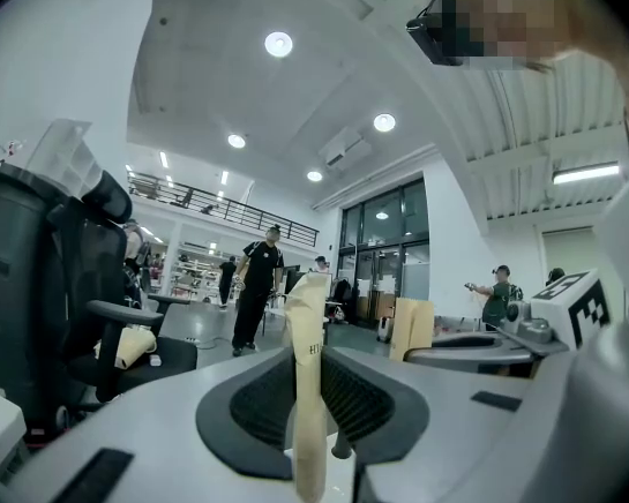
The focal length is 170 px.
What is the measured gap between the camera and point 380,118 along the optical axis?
141.66 inches

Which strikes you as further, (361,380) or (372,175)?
(372,175)

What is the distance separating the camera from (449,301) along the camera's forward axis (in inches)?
119.67

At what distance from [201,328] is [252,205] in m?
5.02

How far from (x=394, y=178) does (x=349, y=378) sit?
19.387 ft

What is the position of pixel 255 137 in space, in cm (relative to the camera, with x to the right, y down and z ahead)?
(-189.6, -379.2, 505.9)

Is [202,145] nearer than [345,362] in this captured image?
No

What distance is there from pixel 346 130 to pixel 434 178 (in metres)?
2.71

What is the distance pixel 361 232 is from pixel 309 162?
316.7cm

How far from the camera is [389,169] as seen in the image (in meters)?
4.86

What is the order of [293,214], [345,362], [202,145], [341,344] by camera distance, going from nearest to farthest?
1. [345,362]
2. [341,344]
3. [202,145]
4. [293,214]

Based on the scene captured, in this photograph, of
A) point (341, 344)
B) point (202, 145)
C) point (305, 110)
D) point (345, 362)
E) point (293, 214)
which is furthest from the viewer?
point (293, 214)

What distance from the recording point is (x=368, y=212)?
6.19m

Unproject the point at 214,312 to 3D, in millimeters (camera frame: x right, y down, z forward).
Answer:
(-2529, 1517, 3845)

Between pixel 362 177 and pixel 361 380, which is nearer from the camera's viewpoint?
pixel 361 380

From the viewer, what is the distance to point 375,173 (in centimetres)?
518.2

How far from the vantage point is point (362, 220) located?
6299 mm

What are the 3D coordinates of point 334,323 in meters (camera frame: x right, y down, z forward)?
(0.622, 2.230, 5.116)

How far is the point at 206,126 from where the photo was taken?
4368 millimetres

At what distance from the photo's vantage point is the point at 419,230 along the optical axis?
14.645 feet

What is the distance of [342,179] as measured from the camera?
259.61 inches

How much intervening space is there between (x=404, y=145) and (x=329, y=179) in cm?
300.6

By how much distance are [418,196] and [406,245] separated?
150.0 cm
